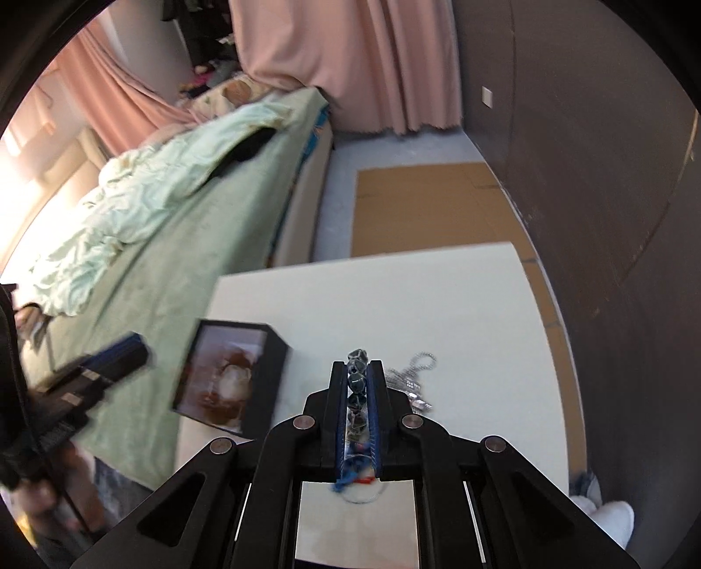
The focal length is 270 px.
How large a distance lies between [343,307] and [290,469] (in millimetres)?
276

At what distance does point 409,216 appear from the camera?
1.046 m

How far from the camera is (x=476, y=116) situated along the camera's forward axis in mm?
1087

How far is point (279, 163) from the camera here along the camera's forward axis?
27.21 inches

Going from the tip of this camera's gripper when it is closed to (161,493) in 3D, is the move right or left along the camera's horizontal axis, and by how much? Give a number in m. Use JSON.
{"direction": "left", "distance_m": 0.049}

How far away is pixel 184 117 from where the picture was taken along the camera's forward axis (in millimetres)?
1234

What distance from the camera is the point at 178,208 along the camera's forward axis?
622 millimetres

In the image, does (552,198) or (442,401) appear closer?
(442,401)

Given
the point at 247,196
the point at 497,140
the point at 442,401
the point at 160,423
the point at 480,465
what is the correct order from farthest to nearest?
the point at 497,140 → the point at 247,196 → the point at 160,423 → the point at 442,401 → the point at 480,465

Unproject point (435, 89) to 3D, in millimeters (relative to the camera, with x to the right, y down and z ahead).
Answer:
(458, -1194, 1115)

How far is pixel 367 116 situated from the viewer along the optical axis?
1342mm

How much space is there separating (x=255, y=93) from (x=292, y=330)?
1.716 m

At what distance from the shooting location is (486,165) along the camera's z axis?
1152mm

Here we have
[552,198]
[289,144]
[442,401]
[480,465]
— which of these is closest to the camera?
[480,465]

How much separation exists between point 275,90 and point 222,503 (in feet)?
5.654

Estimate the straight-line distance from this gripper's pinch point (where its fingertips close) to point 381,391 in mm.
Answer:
34

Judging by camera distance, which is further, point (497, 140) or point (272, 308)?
point (497, 140)

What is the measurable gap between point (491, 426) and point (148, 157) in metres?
1.634

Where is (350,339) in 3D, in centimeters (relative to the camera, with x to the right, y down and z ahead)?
(-0.4, 4.3, 30.9)

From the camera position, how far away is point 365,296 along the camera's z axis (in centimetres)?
33.6

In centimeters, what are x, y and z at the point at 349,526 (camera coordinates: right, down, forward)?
(-0.4, 21.6, 19.3)

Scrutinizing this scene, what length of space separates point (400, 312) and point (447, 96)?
61.10 inches

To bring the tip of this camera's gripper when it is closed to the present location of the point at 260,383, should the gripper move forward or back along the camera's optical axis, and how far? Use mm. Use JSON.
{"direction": "forward", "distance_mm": 127}

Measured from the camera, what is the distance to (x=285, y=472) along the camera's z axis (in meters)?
0.059

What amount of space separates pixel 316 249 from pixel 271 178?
433mm

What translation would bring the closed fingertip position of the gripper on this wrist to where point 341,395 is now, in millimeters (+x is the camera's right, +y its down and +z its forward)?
(-6, -1, -31)

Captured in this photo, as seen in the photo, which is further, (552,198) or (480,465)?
(552,198)
